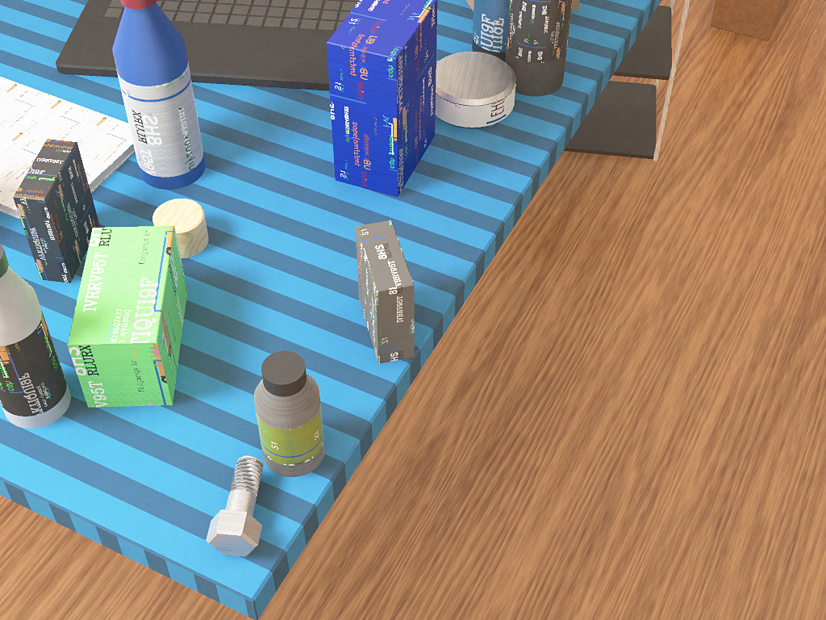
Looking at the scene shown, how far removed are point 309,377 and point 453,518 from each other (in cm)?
108.4

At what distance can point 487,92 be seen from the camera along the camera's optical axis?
1095 mm

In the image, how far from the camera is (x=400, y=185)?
104.4 cm

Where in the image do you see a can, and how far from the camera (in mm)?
[473, 90], 1098 mm

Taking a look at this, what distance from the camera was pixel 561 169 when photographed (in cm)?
241.5

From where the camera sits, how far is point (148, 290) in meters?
0.866

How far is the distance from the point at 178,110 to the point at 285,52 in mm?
214

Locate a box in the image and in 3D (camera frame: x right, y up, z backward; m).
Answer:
(385, 291), at (-0.020, 0.013, -0.855)

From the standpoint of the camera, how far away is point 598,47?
47.44 inches

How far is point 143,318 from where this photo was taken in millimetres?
846

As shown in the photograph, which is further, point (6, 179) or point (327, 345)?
point (6, 179)

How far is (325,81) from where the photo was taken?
45.09 inches

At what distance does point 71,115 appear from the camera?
1110 millimetres

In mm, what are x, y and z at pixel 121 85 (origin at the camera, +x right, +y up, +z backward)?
(-249, 191, -986)

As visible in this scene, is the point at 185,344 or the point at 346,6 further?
the point at 346,6

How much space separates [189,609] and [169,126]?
0.960 meters

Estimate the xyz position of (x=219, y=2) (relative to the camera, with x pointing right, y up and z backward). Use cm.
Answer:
(-20.8, 33.0, -123.8)

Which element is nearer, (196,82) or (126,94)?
(126,94)

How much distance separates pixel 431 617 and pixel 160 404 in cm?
95.3
